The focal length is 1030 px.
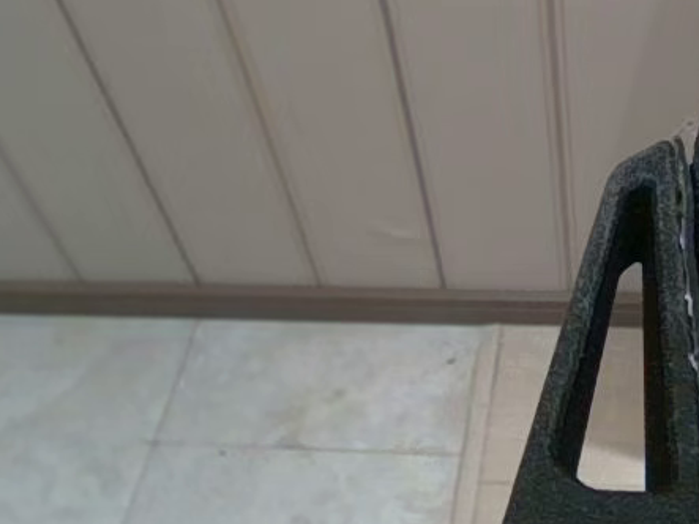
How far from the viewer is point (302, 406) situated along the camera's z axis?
990 mm

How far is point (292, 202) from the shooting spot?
948 millimetres

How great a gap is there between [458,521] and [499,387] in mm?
137

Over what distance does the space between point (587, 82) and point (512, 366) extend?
12.31 inches

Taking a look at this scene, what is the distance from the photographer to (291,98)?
849 mm

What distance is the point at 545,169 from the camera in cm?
85.5

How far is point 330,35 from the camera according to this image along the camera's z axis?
0.792 meters

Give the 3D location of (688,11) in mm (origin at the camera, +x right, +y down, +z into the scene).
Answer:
(243, -180, 700)

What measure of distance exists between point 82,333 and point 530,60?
1.797 feet

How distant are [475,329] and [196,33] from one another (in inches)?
15.28

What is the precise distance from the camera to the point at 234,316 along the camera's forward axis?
106.7 centimetres

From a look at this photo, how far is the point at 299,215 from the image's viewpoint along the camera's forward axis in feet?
3.142

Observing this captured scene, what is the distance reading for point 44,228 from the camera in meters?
1.036

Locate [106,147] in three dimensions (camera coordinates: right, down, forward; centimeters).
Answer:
(-19.5, -9.7, 93.2)

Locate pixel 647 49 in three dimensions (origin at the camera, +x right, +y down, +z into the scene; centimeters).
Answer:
(22.2, -15.9, 73.6)

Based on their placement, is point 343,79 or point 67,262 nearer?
point 343,79

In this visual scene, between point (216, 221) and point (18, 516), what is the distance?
11.85 inches

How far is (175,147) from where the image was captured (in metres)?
0.920

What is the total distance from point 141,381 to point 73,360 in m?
0.076
